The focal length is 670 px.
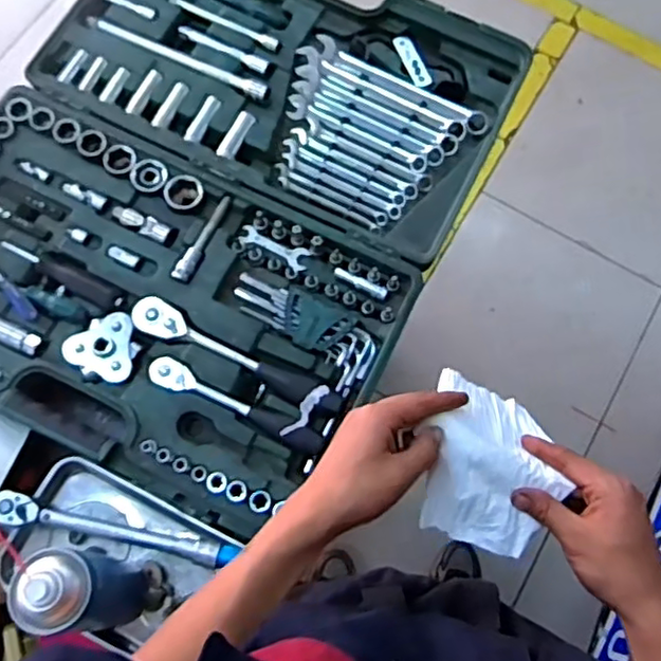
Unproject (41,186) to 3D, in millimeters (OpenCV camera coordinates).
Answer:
(-330, -164, 792)

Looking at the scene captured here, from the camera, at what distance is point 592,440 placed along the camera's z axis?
1578mm

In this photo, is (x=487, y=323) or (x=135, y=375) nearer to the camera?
(x=135, y=375)

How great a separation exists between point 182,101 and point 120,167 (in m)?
0.116

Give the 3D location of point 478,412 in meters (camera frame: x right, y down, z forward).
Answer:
(0.119, 0.067, 0.537)

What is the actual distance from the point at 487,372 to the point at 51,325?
45.03 inches

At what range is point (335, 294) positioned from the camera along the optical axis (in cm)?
76.6

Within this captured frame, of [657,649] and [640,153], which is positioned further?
[640,153]

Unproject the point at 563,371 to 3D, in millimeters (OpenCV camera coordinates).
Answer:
(572, 102, 1631)

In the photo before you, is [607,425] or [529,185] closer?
[607,425]

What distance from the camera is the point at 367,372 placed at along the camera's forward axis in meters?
0.738

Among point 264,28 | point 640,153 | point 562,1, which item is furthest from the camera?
point 562,1

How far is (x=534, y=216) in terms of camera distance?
1.752 metres

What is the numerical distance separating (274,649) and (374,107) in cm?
66.3

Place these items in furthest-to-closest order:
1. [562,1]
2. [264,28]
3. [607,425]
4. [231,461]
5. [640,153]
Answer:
[562,1]
[640,153]
[607,425]
[264,28]
[231,461]

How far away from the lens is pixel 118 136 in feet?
2.631

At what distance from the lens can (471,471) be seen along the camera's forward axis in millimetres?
512

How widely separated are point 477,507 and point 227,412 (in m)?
0.302

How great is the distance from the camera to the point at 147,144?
0.799 m

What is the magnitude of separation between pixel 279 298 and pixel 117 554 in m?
0.315

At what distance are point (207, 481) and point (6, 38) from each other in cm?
184.0

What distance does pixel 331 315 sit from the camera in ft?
2.422

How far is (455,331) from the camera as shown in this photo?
167.8 cm
